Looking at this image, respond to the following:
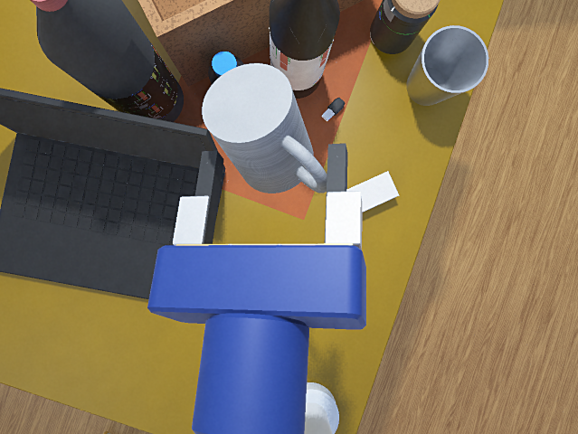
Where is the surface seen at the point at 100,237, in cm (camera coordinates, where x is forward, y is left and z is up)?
(62.3, 26.8, -2.9)

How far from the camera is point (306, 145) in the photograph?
0.35m

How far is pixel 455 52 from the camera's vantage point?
597mm

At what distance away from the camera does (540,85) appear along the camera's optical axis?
1507mm

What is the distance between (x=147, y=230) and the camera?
625 millimetres

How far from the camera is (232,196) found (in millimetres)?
642

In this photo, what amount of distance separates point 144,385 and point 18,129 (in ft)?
1.31

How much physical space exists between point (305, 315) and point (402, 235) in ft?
1.38

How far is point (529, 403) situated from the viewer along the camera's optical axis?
148.6 centimetres

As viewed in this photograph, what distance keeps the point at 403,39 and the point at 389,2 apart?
0.212 ft

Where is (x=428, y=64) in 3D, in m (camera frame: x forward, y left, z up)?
(0.643, -0.206, 0.226)

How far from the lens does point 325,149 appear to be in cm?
64.8

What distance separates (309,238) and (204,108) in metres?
0.36

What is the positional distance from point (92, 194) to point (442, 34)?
525mm

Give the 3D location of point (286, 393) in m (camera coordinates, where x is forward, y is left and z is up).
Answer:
(0.253, 0.002, -0.102)

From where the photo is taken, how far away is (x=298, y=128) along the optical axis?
0.32 m

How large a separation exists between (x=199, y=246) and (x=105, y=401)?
0.47 meters

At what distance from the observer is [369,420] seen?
1.47m
